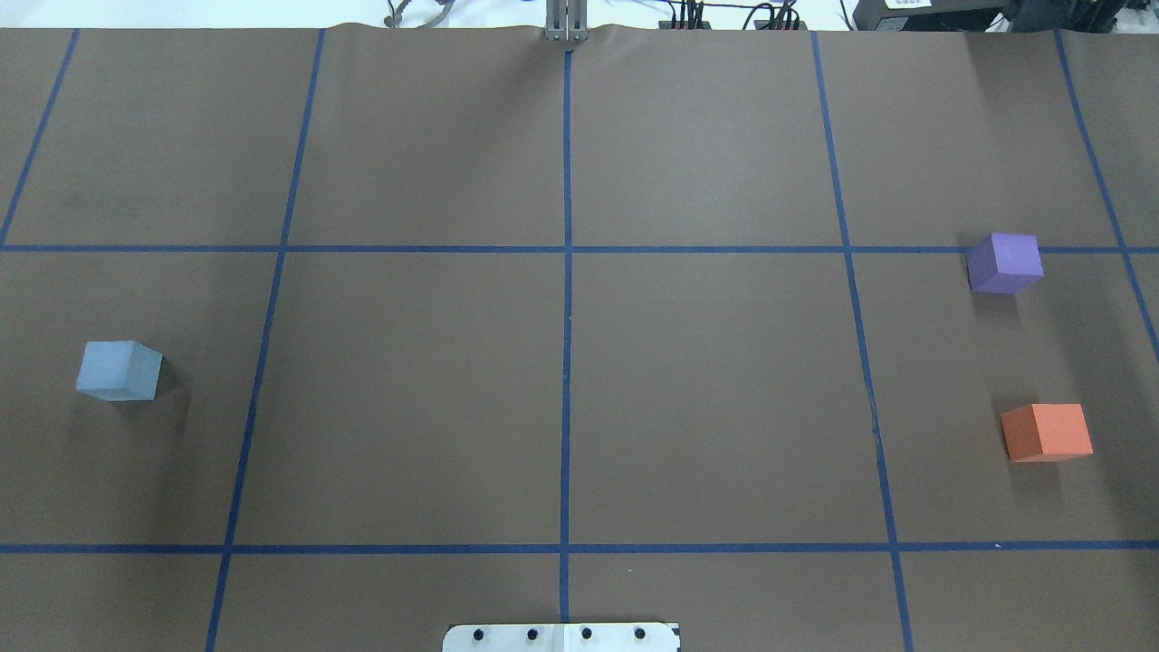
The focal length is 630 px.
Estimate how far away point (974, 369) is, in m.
0.850
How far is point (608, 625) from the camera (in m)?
0.715
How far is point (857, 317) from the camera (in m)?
0.866
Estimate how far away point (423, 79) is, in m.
1.006
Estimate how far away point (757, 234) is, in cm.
91.1
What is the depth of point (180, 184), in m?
0.930
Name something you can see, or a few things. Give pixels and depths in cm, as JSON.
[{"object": "purple foam block", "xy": [996, 263], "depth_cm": 83.9}, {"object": "black power adapter box", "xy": [870, 15], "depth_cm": 114.1}, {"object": "orange foam block", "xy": [1032, 433], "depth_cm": 76.4}, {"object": "aluminium frame post", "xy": [566, 21], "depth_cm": 98.6}]
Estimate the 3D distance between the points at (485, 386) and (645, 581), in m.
0.311
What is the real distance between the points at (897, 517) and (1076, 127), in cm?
69.5
